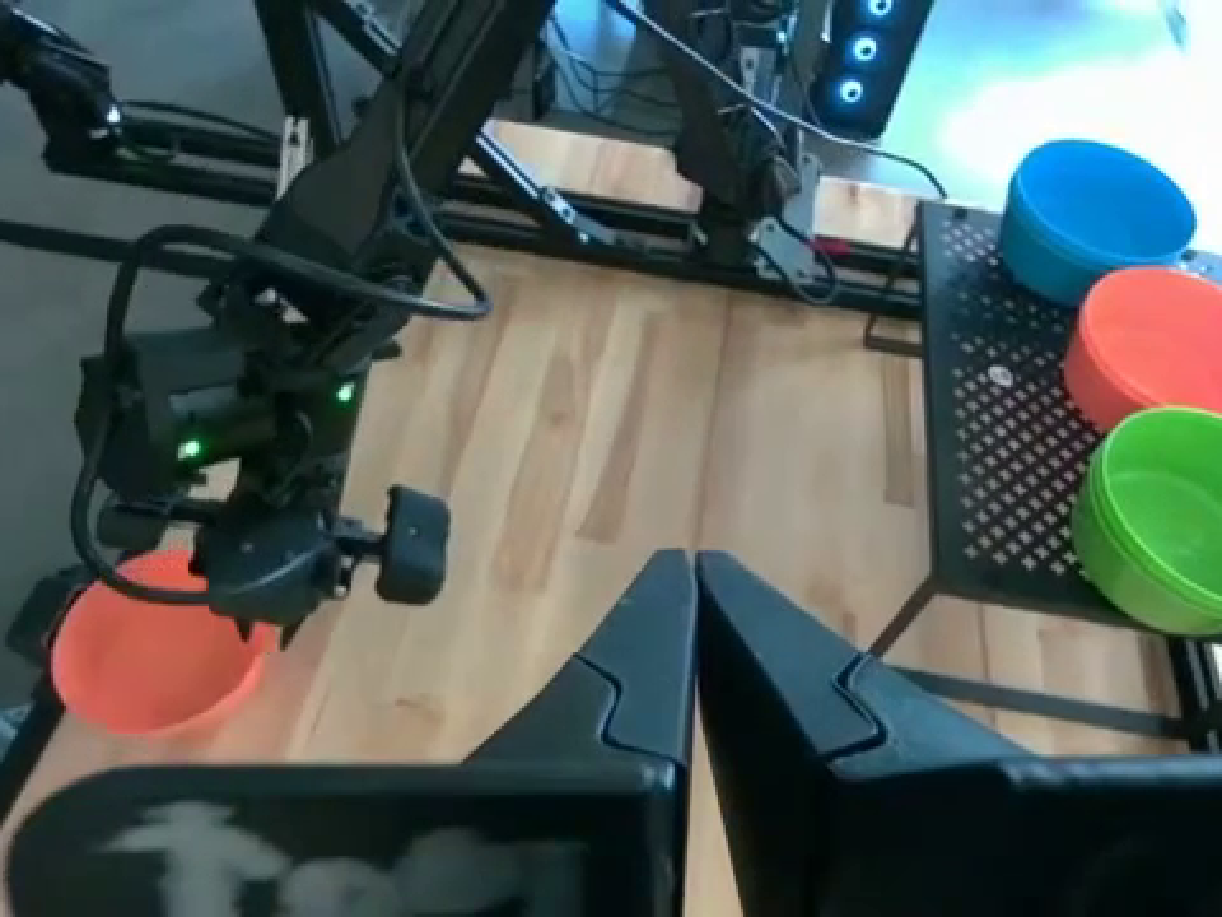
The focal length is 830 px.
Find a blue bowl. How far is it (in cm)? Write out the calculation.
Location: (1098, 212)
Edge pixels: (1000, 252), (1168, 177)
Size in the image = sqrt((1168 - 1000)^2 + (252 - 177)^2) = 184 px
Actual size: about 12.4 cm
Distance from the camera = focal length * actual size / size in the image = 830 * 12.4 / 184 = 55.9 cm
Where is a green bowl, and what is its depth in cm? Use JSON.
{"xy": [1215, 508], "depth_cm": 46.1}
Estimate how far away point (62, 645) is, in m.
0.486
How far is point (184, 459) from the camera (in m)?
0.364
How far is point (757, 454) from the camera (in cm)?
66.6
